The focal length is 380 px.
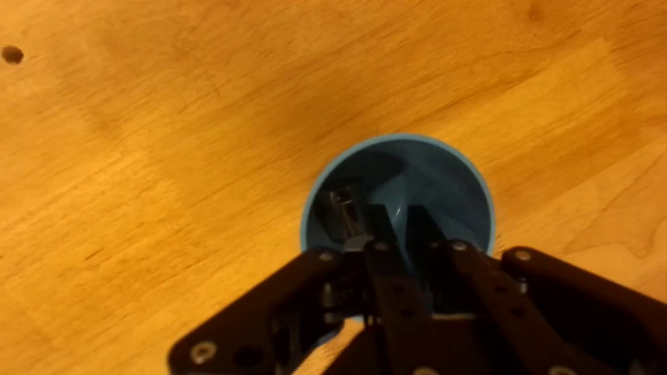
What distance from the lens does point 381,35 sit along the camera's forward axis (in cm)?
21.2

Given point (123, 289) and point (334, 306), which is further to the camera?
point (123, 289)

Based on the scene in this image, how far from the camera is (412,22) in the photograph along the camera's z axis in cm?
21.3

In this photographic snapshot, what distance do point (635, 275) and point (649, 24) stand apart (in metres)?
0.158

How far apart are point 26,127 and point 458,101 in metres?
0.236

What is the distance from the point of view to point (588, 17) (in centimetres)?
22.3

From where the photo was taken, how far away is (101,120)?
205 millimetres

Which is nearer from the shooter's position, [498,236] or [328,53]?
[328,53]

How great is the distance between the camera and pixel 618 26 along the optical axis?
0.225 m

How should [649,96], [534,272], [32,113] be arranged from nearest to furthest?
1. [534,272]
2. [32,113]
3. [649,96]

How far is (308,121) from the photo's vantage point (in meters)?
0.216

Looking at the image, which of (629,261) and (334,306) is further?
(629,261)

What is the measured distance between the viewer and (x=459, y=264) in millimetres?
116

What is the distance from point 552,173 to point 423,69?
104 millimetres

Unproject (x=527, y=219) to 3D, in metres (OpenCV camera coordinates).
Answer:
(0.120, 0.019, 0.239)

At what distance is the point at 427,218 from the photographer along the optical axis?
0.153 m

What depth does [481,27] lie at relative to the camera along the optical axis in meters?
0.217

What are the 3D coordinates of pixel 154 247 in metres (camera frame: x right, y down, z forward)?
(-0.103, 0.033, 0.219)

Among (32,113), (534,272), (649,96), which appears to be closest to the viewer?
(534,272)

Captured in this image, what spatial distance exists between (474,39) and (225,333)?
20.5 centimetres

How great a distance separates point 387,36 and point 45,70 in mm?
181

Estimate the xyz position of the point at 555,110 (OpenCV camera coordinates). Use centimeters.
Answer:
(13.3, -4.8, 22.9)

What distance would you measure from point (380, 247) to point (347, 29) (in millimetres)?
136
